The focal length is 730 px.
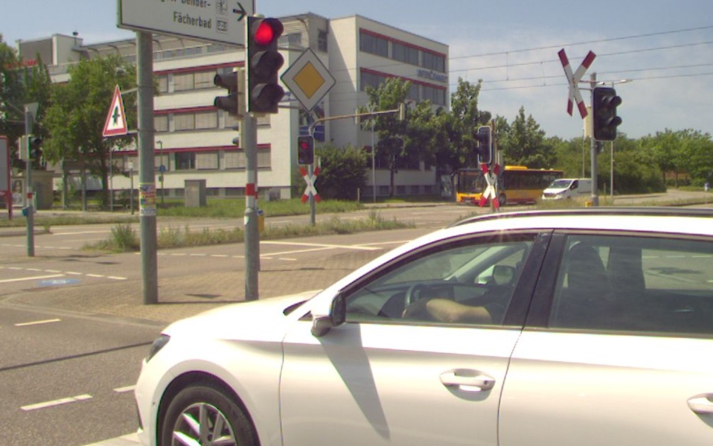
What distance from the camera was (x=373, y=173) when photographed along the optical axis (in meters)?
63.1

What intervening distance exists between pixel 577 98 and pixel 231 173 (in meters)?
47.9

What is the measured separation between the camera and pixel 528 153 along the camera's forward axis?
235 feet

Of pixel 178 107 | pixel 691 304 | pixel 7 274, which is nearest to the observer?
pixel 691 304

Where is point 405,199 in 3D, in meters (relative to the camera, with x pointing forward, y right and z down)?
(59.00, 4.02, -1.85)

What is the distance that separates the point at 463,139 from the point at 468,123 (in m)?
1.57

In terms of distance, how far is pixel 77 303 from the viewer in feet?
35.6

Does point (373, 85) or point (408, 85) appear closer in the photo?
point (408, 85)

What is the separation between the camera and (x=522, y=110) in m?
72.4

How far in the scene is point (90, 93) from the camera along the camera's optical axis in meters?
49.7

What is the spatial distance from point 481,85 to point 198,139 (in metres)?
25.9

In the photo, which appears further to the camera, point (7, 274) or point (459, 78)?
point (459, 78)

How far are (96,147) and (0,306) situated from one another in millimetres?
42783

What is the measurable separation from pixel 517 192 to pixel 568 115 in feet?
146

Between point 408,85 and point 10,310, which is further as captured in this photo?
point 408,85

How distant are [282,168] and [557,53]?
4485cm

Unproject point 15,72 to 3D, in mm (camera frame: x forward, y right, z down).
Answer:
(64366, -29097, -12485)

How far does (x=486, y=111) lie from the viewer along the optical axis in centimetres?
6607

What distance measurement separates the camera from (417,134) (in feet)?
185

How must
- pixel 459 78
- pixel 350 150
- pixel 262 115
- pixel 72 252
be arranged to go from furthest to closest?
pixel 459 78 > pixel 350 150 > pixel 72 252 > pixel 262 115

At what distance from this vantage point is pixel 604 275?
3131 millimetres

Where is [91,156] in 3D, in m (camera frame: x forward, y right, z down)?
(52.20, -18.36, -4.48)

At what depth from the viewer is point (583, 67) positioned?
13.3m
